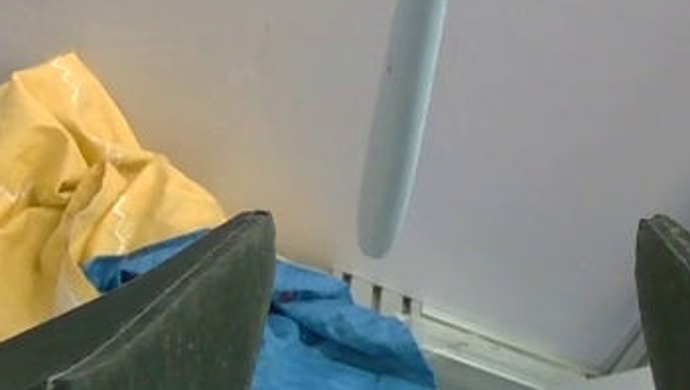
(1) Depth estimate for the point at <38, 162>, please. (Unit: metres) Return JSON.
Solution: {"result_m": 0.623}
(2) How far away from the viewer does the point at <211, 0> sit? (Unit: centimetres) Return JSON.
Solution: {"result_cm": 66.3}
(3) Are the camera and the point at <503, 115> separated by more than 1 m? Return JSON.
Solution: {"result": false}
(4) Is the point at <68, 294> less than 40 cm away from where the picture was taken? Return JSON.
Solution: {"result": false}
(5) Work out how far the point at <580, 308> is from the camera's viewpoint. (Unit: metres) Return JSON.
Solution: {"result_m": 0.789}
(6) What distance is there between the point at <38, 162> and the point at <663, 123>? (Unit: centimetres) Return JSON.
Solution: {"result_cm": 48.2}
